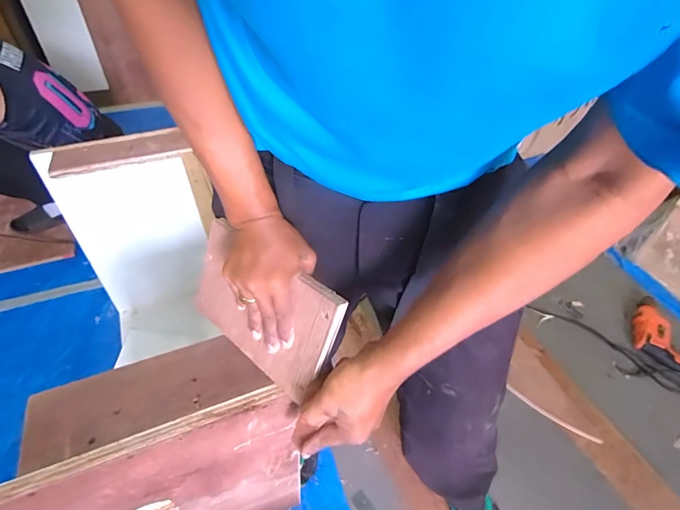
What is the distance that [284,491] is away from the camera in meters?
0.77

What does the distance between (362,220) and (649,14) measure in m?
0.31

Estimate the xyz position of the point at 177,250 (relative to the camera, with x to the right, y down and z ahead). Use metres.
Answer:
(-0.494, -0.012, 1.116)

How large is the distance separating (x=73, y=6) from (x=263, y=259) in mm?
2252

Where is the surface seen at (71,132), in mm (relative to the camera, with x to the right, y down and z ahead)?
(-933, -425, 1235)

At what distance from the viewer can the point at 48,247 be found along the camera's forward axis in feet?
4.42

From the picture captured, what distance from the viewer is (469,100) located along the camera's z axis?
20.2 centimetres

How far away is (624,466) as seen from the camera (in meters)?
1.02

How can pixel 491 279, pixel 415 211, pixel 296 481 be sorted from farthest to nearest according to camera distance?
pixel 296 481, pixel 415 211, pixel 491 279

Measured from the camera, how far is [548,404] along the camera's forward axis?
1156 millimetres

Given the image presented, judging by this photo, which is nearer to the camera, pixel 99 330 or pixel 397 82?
pixel 397 82

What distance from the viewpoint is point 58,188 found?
0.83 metres

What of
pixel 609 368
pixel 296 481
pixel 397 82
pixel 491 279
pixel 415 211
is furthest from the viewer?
pixel 609 368

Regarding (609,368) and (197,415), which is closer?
(197,415)

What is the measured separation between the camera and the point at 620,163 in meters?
0.28

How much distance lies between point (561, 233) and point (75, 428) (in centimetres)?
53.3

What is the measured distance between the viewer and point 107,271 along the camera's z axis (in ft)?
3.36

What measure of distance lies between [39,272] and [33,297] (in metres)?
0.16

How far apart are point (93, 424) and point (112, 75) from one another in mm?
2257

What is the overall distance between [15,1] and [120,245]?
162.3 cm

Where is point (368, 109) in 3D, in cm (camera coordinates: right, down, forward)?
(1.6, -8.7, 23.1)

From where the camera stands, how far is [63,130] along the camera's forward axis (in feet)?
3.99

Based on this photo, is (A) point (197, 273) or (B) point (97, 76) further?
(B) point (97, 76)
